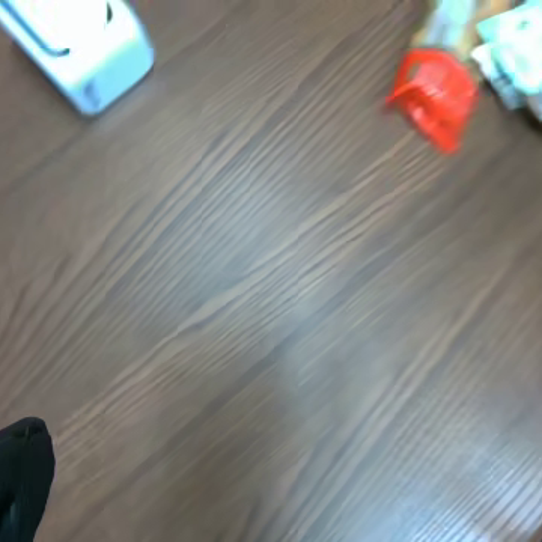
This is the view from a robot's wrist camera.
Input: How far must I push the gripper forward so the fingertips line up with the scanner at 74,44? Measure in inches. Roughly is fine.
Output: I'd say 15 in.
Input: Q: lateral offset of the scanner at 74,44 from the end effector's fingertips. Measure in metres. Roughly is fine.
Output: 0.19 m left, roughly.
